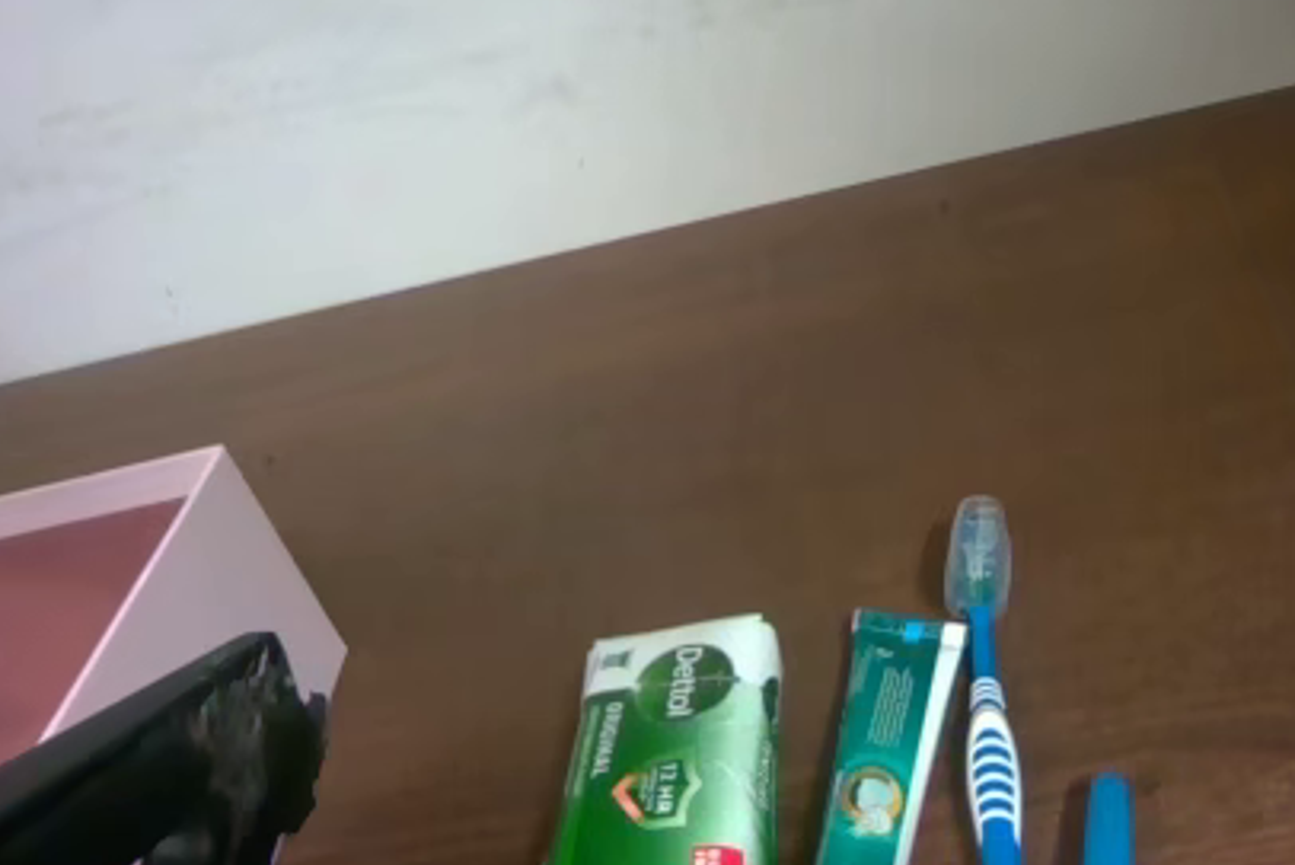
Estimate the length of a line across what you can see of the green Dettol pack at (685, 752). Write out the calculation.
Actual span ≈ 5.2 cm
Endpoints: (576, 749), (774, 755)
Apparent span = √((774 - 576)² + (755 - 749)²) = 198 px
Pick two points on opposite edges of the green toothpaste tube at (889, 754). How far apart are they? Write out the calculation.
Actual span ≈ 2.4 cm
Endpoints: (836, 746), (930, 761)
Apparent span = √((930 - 836)² + (761 - 746)²) = 95 px
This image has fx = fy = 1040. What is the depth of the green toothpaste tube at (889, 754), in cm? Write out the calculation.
Depth = focal length × actual span / apparent span = 1040 × 2.4 / 95 = 26.3 cm
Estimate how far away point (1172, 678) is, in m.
0.284
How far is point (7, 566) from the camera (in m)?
0.328
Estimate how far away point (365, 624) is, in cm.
37.4
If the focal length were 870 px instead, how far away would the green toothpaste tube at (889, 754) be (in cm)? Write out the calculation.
Depth = focal length × actual span / apparent span = 870 × 2.4 / 95 = 22.0 cm
